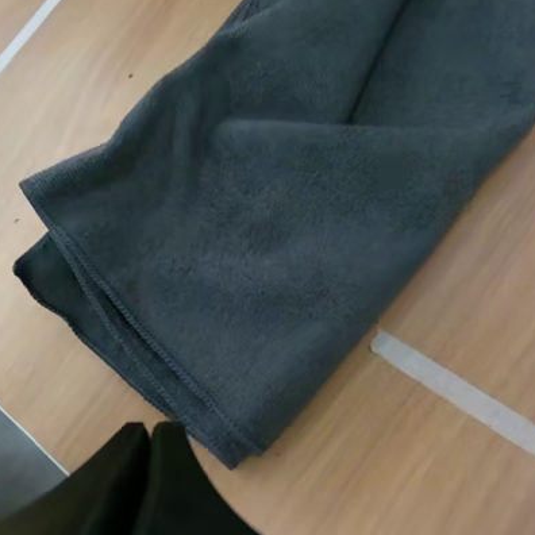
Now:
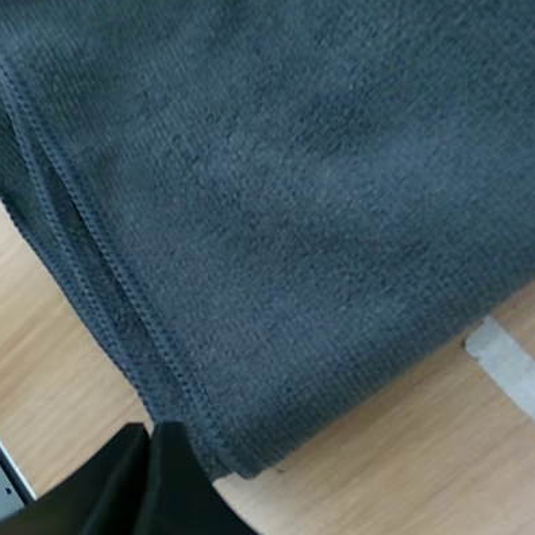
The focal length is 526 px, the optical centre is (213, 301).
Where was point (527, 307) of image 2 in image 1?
[399, 317]
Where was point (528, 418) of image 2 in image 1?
[417, 380]
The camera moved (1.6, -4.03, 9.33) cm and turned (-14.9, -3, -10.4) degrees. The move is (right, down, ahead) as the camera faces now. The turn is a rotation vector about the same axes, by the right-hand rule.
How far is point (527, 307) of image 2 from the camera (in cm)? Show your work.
Match in image 1: (399, 317)
Lens distortion: small
Without the rotation = (399, 317) rotated by (14.9, 3, 10.4) degrees = (441, 216)
Parallax in y = 216 - 307 = -91 px
Pixels from centre = 216 - 301 = -85 px
Depth = (focal length × move down - pixels from centre × move ahead) / parallax = (526 × (-4.03) - (-85) × 9.33) / (-91) = (-2119.78 - (-793.05)) / (-91) = -1326.73 / (-91) = 14.6 cm
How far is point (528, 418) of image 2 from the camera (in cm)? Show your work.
Match in image 1: (417, 380)
Lens distortion: small
Without the rotation = (417, 380) rotated by (14.9, 3, 10.4) degrees = (441, 282)
Parallax in y = 282 - 418 = -136 px
Pixels from centre = 282 - 301 = -19 px
Depth = (focal length × move down - pixels from centre × move ahead) / parallax = (526 × (-4.03) - (-19) × 9.33) / (-136) = (-2119.78 - (-177.27)) / (-136) = -1942.51 / (-136) = 14.3 cm
